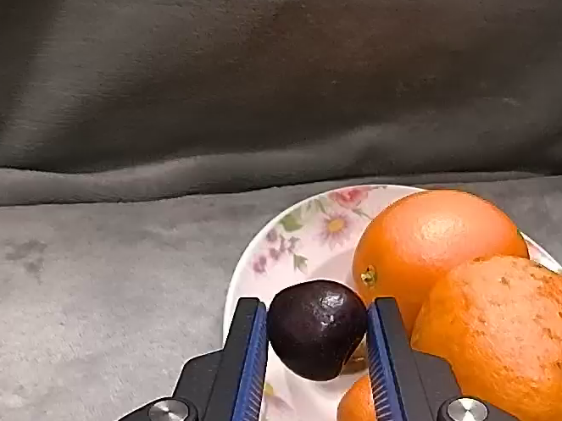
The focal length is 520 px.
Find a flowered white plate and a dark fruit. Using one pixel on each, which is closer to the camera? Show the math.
Flowered white plate: pixel (310, 241), depth ≈ 22.5 cm
Dark fruit: pixel (315, 321), depth ≈ 11.0 cm
Comparison: 11.0 < 22.5
Closer: dark fruit
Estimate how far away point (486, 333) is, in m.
0.129
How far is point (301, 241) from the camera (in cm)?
22.2
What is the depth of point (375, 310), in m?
0.117
